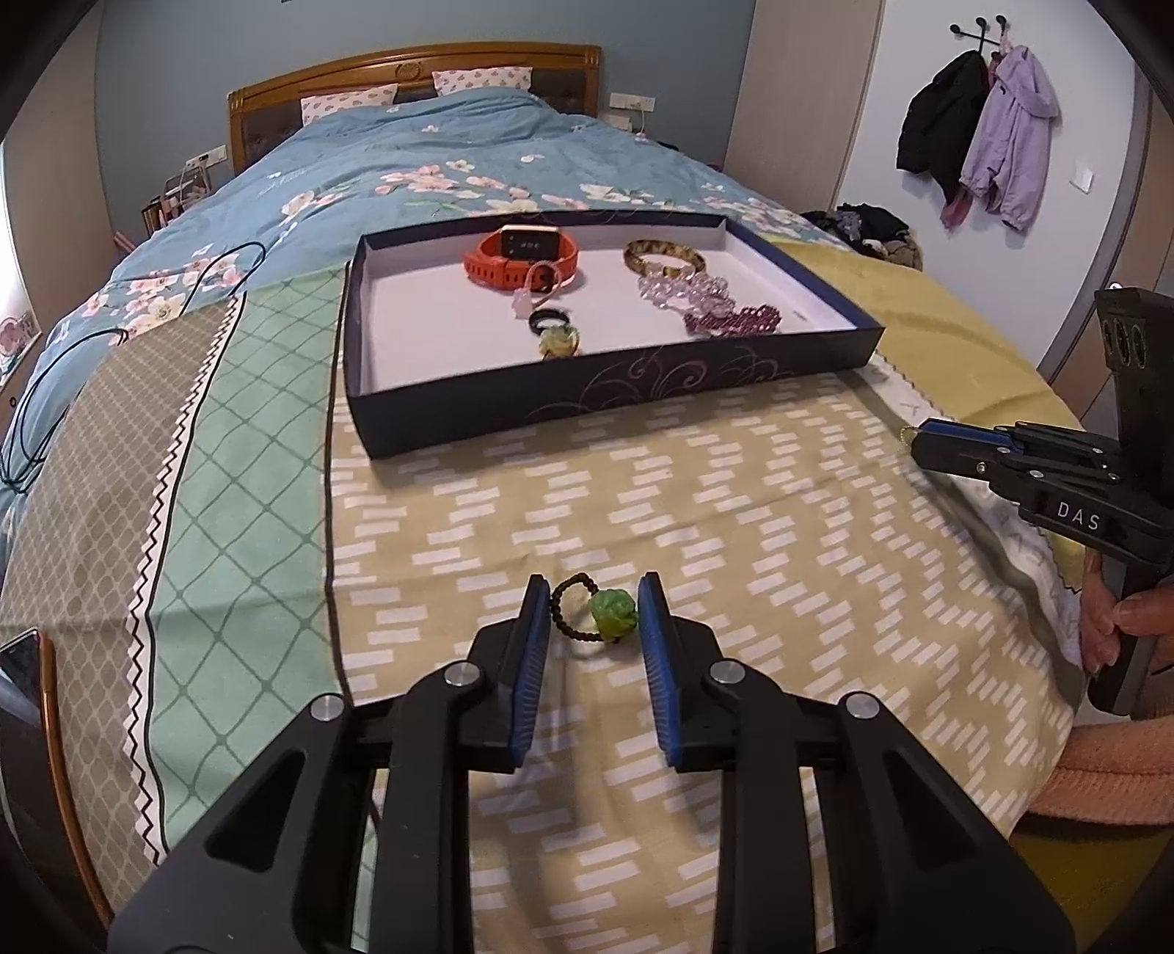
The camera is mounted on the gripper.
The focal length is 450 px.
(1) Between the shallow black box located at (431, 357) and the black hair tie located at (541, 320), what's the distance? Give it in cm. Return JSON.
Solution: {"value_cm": 6.3}
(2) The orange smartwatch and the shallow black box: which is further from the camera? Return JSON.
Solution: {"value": "orange smartwatch"}
